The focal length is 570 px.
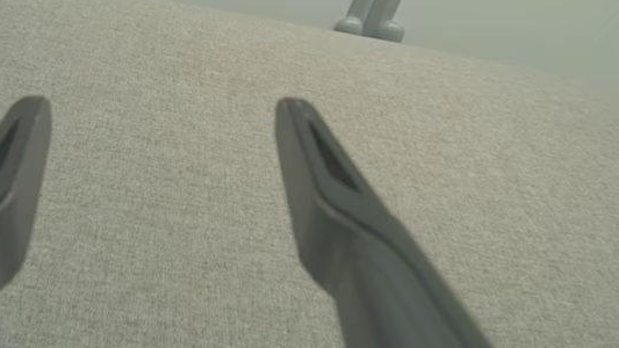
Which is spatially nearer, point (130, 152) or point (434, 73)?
point (130, 152)

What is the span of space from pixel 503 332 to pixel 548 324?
2.6 centimetres

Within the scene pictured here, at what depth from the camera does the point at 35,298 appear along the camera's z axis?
20.3 centimetres

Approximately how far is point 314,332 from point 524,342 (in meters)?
0.094

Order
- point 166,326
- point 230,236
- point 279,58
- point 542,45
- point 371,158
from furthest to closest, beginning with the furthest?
point 542,45 → point 279,58 → point 371,158 → point 230,236 → point 166,326

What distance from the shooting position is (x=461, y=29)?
32.23 inches

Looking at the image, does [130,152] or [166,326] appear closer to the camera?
[166,326]

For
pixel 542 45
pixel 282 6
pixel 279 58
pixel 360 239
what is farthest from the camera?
pixel 542 45

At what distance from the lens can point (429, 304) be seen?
0.080m

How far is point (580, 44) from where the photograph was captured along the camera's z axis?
34.69 inches

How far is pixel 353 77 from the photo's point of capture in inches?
15.86

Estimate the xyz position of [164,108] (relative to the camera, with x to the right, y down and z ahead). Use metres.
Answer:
(-0.079, -0.036, 0.311)

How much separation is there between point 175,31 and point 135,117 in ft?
0.360

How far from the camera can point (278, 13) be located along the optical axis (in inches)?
28.74

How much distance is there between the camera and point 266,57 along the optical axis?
0.389 m

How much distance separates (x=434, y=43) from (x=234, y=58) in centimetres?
51.0

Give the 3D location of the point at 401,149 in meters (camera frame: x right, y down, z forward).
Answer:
(0.051, -0.015, 0.353)

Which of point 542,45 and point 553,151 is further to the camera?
point 542,45

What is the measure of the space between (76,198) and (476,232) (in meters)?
0.199

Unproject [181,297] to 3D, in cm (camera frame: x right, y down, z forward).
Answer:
(-4.9, 4.9, 22.5)

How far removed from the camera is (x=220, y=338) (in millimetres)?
220

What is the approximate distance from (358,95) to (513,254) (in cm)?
12.8

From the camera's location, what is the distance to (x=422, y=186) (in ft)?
1.097
